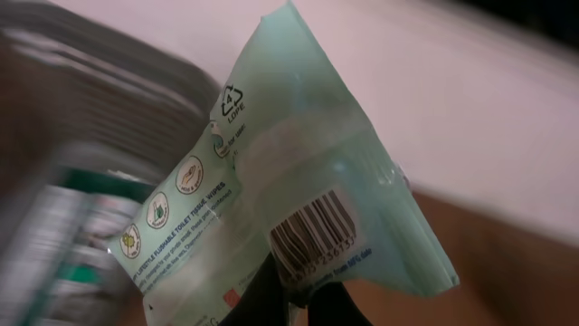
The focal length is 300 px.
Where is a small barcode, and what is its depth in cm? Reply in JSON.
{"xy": [312, 236], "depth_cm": 7.9}
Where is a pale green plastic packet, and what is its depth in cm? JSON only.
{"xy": [327, 196], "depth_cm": 7.7}
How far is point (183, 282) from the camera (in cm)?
11.3
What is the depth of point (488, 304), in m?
0.63
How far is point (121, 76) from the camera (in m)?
0.40
